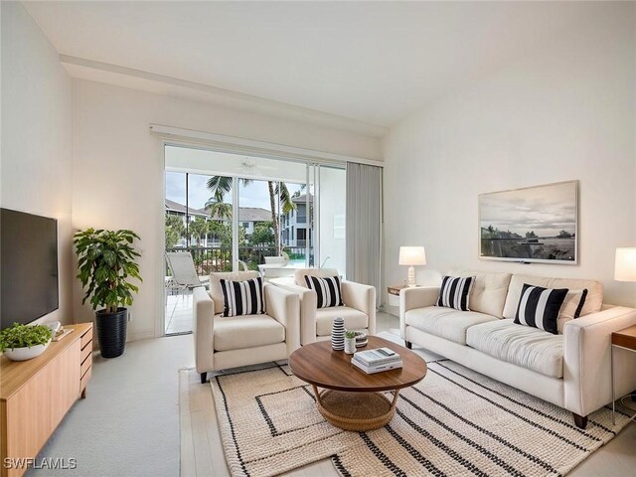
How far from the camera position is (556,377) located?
6.52 feet

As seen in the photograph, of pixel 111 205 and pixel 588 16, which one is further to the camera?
pixel 111 205

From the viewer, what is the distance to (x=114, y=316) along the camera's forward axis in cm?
308

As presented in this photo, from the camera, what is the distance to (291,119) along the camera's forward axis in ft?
14.5

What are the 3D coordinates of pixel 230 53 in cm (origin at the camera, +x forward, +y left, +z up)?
(298, 84, 178)

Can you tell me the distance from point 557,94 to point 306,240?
3.37 m

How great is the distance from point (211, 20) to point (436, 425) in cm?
343

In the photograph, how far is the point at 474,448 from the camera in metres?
1.73

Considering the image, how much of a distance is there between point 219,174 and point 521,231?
149 inches

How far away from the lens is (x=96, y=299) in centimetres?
303

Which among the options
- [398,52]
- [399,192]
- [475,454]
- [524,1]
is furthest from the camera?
[399,192]

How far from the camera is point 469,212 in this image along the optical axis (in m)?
3.66

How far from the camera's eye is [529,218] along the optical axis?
9.94ft

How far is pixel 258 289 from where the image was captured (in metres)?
3.21

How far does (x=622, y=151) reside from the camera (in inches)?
94.5

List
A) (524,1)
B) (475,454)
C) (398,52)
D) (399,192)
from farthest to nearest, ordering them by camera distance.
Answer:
1. (399,192)
2. (398,52)
3. (524,1)
4. (475,454)

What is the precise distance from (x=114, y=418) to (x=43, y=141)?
2297mm

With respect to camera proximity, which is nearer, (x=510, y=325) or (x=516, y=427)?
(x=516, y=427)

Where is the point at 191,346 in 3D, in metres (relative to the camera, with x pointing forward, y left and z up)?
(3.45, 1.41, -1.20)

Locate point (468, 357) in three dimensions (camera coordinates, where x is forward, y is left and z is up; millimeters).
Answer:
(2605, -1265, -998)

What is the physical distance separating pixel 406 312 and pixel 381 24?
8.88ft

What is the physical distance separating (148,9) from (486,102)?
335cm

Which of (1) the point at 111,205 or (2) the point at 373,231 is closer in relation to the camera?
(1) the point at 111,205
